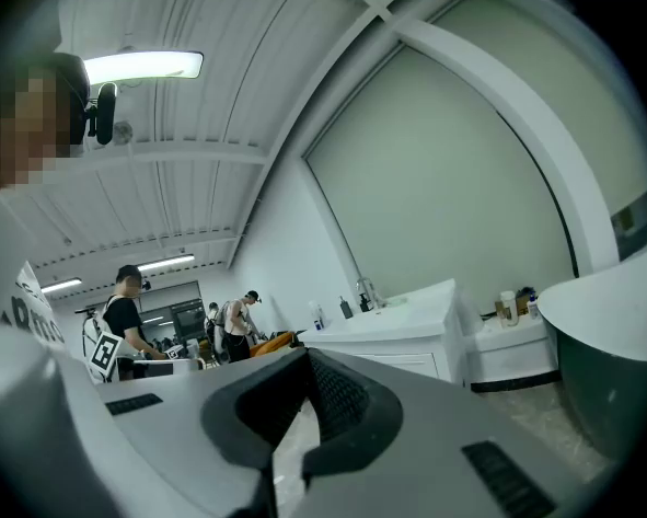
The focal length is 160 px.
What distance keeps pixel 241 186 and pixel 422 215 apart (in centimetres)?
225.4

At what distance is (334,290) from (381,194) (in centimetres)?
91.9

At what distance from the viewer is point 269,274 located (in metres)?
2.464

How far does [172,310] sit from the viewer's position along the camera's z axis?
3.096m

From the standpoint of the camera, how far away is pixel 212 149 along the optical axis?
4.282 ft

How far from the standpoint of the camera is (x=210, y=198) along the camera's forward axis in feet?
6.668

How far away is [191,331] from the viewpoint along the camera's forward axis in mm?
3201

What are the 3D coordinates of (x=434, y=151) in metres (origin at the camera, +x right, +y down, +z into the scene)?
(0.732, -0.707, 0.886)

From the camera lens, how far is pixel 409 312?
74.7cm

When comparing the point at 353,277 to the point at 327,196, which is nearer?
the point at 353,277

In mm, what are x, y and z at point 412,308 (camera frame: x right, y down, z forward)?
(469, 254, 800)

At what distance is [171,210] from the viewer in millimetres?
1796

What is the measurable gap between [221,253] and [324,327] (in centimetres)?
363.2

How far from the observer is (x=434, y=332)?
488 mm

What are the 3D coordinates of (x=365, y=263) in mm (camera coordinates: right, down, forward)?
(366, 38, 1439)

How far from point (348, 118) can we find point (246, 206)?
183.0 centimetres

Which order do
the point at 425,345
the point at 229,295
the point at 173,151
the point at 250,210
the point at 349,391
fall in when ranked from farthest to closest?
the point at 229,295, the point at 250,210, the point at 173,151, the point at 425,345, the point at 349,391

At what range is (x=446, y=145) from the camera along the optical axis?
821 mm

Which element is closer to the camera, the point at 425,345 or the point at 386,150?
the point at 425,345

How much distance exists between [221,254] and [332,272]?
3.468m

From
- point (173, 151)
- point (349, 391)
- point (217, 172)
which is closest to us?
point (349, 391)

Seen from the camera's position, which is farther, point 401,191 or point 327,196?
point 327,196

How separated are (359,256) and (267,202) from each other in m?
1.504
